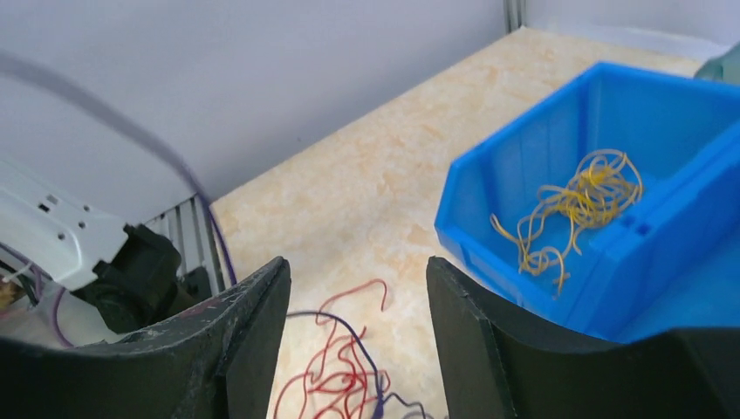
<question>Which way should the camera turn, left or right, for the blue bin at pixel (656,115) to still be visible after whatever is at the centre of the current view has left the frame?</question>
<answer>Right</answer>
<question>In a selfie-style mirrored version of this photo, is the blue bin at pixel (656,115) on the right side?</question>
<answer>No</answer>
